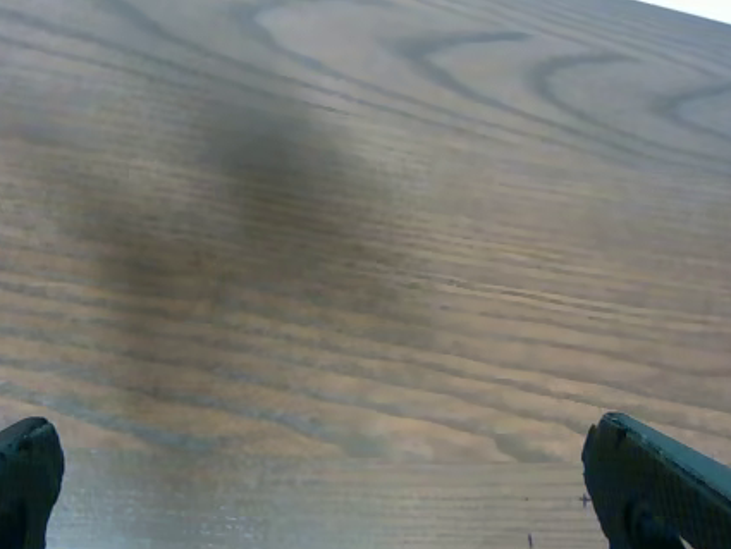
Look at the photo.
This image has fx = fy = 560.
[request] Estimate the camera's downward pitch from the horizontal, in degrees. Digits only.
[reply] 64
